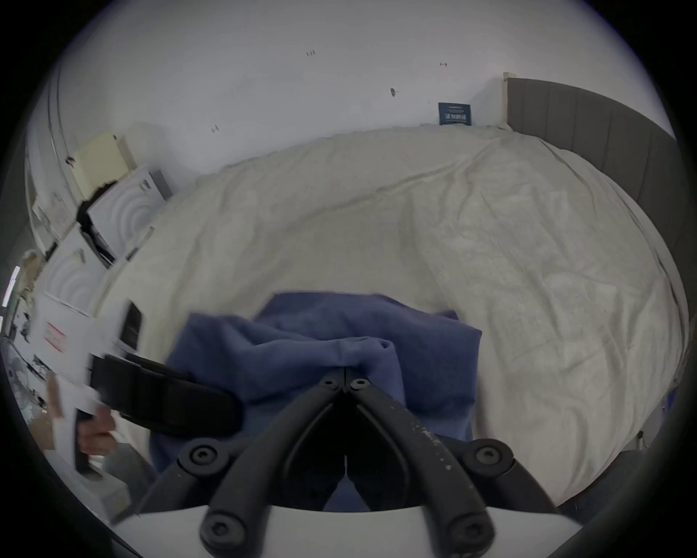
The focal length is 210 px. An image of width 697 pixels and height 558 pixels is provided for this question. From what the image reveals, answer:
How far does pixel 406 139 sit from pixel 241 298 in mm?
612

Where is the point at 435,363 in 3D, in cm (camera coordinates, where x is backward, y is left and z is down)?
(-10.8, -5.1, 4.9)

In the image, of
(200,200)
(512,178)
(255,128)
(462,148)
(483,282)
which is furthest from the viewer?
(255,128)

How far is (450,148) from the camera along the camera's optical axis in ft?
1.31

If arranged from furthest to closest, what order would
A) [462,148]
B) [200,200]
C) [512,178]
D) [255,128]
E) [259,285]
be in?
[255,128], [200,200], [462,148], [512,178], [259,285]

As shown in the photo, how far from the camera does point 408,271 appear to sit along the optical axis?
0.626 feet

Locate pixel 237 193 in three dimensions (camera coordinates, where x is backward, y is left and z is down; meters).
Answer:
(-0.438, 0.278, -0.214)

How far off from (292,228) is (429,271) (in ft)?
0.62

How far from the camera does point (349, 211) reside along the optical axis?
274 millimetres

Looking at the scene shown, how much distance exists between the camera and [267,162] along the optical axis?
0.63 meters

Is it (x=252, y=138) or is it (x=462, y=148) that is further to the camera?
(x=252, y=138)

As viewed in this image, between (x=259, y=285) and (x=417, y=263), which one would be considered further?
(x=259, y=285)

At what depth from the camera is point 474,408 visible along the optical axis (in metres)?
0.10

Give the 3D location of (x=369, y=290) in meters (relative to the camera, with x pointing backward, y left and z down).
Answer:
(-0.186, -0.019, 0.010)

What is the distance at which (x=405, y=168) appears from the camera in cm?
34.0

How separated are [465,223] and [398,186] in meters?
0.13

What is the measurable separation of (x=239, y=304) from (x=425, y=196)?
0.28m

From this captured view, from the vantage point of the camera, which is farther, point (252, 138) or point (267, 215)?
point (252, 138)

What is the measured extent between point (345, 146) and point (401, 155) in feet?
0.80

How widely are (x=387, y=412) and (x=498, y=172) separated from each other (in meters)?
0.43

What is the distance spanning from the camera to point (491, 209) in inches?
8.92

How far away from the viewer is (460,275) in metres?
0.17

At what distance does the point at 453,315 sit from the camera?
15.0 cm
